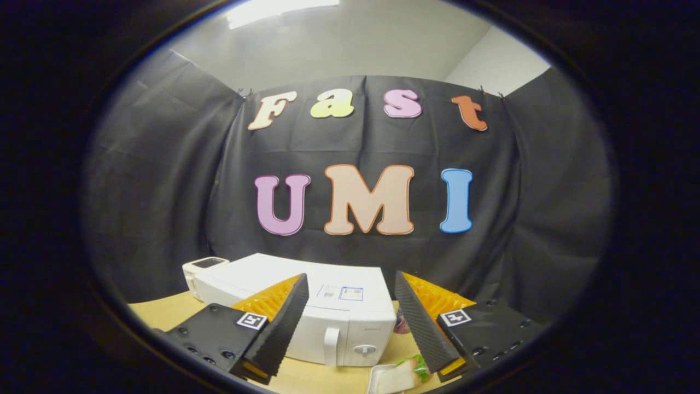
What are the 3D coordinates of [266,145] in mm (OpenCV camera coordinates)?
(-459, -348, 807)

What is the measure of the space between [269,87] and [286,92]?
388 mm

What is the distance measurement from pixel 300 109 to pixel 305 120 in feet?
0.372

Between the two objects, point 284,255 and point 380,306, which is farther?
point 284,255

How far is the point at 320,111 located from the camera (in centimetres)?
79.1

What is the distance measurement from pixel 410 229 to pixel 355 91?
859 millimetres

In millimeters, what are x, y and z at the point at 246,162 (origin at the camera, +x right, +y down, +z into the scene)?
(-590, -261, 823)

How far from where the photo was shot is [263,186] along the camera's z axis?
78.9 centimetres

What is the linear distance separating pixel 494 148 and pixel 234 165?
1.404 metres

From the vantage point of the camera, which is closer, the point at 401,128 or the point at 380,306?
the point at 380,306

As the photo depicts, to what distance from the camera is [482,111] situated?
0.695 meters

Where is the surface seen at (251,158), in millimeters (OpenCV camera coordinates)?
(-557, -281, 820)

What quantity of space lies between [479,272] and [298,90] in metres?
1.546

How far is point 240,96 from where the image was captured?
837 mm

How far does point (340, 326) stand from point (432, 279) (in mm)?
611

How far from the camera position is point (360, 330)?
0.212 meters

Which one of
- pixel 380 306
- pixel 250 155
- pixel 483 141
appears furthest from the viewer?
pixel 250 155

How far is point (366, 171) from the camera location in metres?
0.717

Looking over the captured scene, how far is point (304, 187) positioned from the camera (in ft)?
2.448

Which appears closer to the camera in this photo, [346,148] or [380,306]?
[380,306]

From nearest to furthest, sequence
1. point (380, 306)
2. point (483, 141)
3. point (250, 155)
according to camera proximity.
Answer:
1. point (380, 306)
2. point (483, 141)
3. point (250, 155)

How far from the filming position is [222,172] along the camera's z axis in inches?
31.99

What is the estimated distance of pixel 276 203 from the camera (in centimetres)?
77.4
